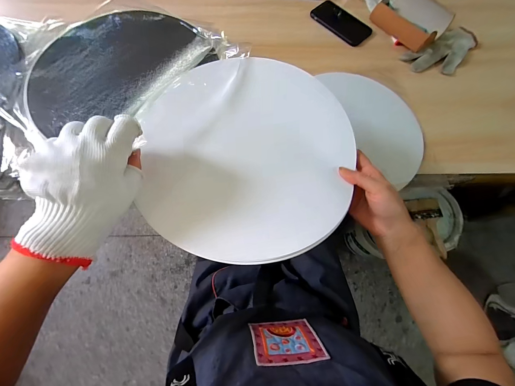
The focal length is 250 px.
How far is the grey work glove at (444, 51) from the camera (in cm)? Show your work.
Edge pixels: (412, 71), (475, 36)
True size ≈ 17.8 cm
Size in the image = √((475 − 412)² + (71 − 36)²) = 72 px
Depth = focal length × true size ÷ size in the image = 250 × 17.8 ÷ 72 = 61.8 cm
